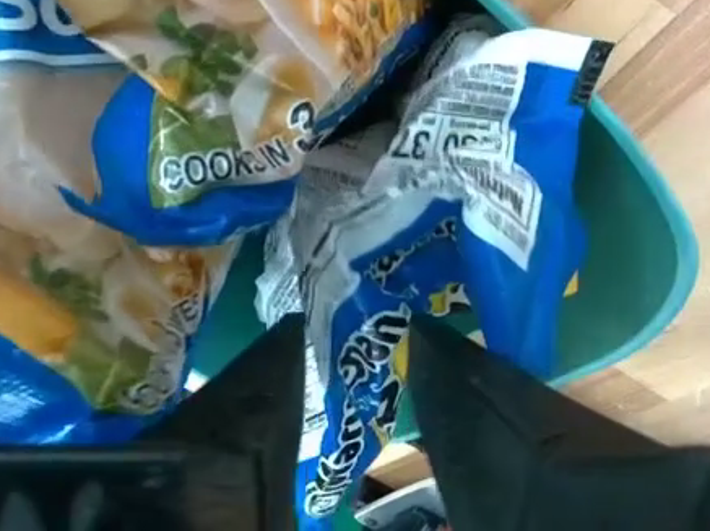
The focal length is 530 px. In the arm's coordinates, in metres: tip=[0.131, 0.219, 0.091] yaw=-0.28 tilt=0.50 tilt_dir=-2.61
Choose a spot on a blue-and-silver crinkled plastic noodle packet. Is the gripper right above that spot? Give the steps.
Blue-and-silver crinkled plastic noodle packet: at (437, 255)
Going straight down, the gripper lands at: (364, 320)
Error right in the image ≈ 0.011 m
Error up in the image ≈ 0.012 m
Image right, in the arm's axes = (cos(yaw), sin(yaw)) = (cos(-0.28), sin(-0.28)) = (0.961, -0.276)
Image up, in the arm's axes = (-sin(yaw), cos(yaw)) = (0.276, 0.961)
Move = error right × image right + error up × image up = 0.011 × (0.961, -0.276) + 0.012 × (0.276, 0.961) = (0.014, 0.008) m
New position = tip + move = (0.131, 0.219) + (0.014, 0.008) = (0.145, 0.227) m
Length of the move = √(0.014² + 0.008²) = 0.016 m
Lined up (within 0.02 m)? 0.016 < 0.02, so yes
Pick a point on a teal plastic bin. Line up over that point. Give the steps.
Teal plastic bin: at (631, 255)
Going straight down, the gripper lands at: (364, 320)
Error right in the image ≈ 0.051 m
Error up in the image ≈ 0.010 m
Image right, in the arm's axes = (cos(yaw), sin(yaw)) = (cos(-0.28), sin(-0.28)) = (0.961, -0.276)
Image up, in the arm's axes = (-sin(yaw), cos(yaw)) = (0.276, 0.961)
Move = error right × image right + error up × image up = 0.051 × (0.961, -0.276) + 0.010 × (0.276, 0.961) = (0.052, -0.004) m
New position = tip + move = (0.131, 0.219) + (0.052, -0.004) = (0.183, 0.215) m
Length of the move = √(0.052² + (-0.004)²) = 0.052 m
Lined up to begin with (within 0.02 m)? 0.052 ≥ 0.02, so no
